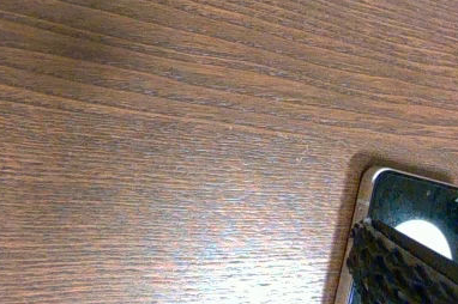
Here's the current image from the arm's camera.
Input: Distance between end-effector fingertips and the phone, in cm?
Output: 14.7
